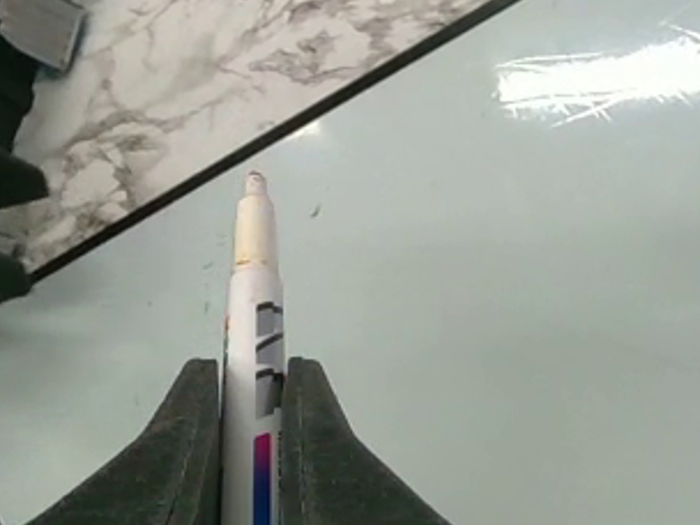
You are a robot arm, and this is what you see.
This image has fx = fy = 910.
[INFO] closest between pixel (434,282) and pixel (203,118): Pixel (434,282)
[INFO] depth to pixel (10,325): 42.0 cm
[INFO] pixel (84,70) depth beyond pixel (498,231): 41.8 cm
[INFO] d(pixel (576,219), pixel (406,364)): 8.6 cm
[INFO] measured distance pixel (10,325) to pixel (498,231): 23.3 cm
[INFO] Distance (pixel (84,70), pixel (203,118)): 16.6 cm
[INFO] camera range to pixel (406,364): 36.0 cm
